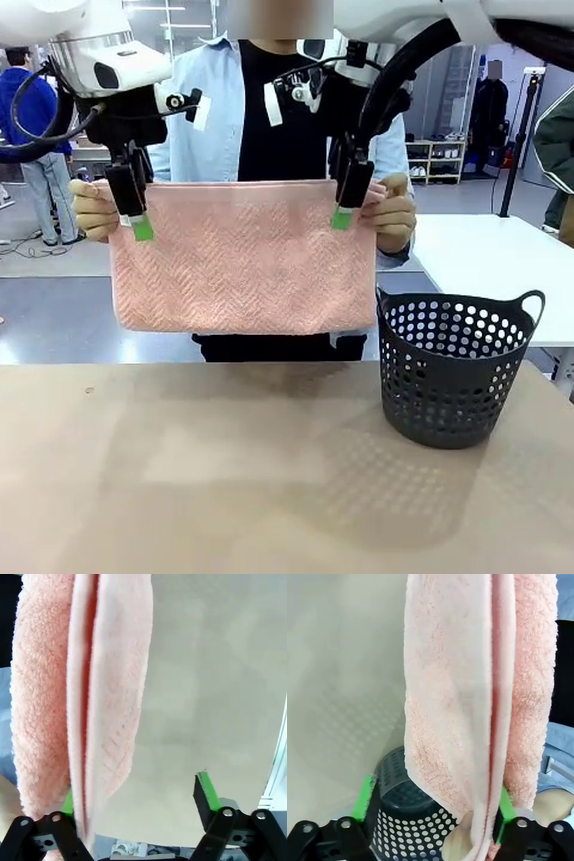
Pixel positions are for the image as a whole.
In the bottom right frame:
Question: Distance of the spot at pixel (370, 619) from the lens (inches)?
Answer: 18in

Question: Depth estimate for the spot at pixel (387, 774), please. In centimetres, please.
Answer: 42cm

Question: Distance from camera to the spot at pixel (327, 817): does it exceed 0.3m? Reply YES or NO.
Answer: YES

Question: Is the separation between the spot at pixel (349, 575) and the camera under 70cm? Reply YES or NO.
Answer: YES

